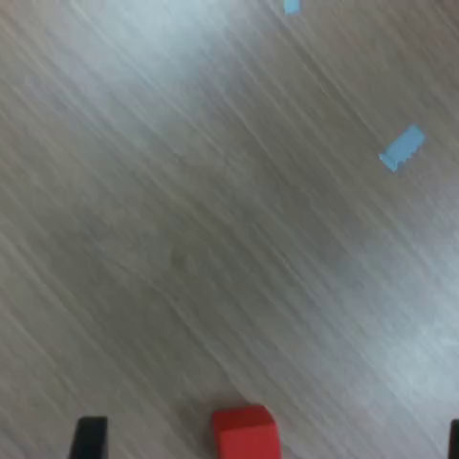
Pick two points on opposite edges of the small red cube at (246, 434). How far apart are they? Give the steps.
Real size ≈ 2.8 cm
Endpoints: (215, 439), (277, 430)
Apparent size = √((277 − 215)² + (439 − 430)²) = 63 px
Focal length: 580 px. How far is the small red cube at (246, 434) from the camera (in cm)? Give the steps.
Distance = focal length × real size / apparent size = 580 × 2.8 / 63 = 25.8 cm
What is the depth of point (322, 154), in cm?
28.0
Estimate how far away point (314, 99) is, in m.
0.279
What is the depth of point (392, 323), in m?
0.285
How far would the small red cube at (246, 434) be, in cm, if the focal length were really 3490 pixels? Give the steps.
Distance = focal length × real size / apparent size = 3490 × 2.8 / 63 = 155.1 cm
